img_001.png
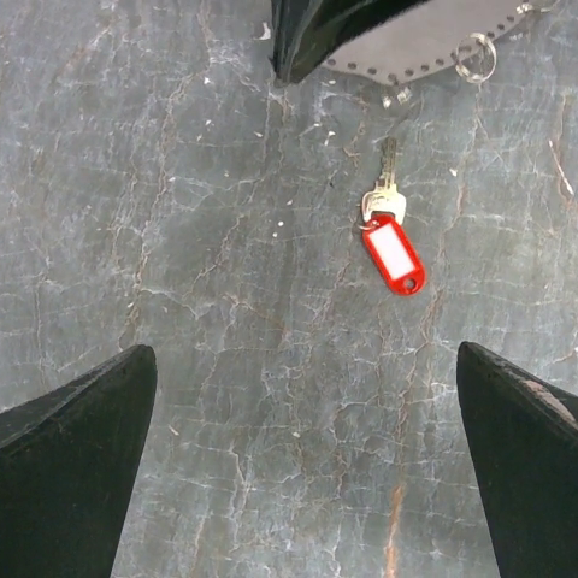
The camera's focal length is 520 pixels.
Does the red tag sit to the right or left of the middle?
right
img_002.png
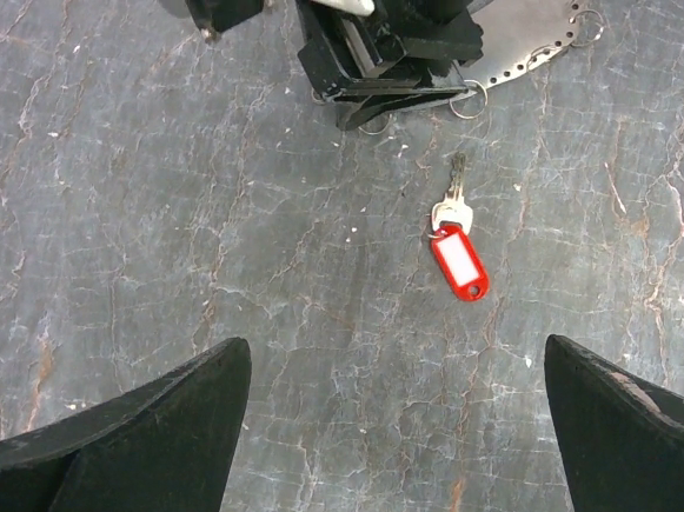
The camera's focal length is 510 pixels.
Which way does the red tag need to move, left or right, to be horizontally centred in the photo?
left
